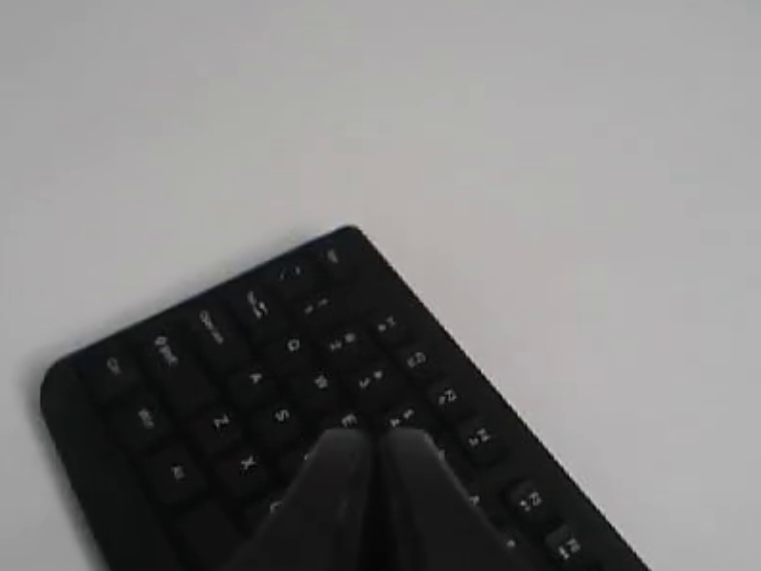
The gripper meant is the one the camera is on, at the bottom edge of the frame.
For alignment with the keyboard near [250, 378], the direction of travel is left.
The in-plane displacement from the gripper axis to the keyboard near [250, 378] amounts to 0.04 meters to the left and 0.08 meters down.
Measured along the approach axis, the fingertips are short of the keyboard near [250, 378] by 0.21 meters.
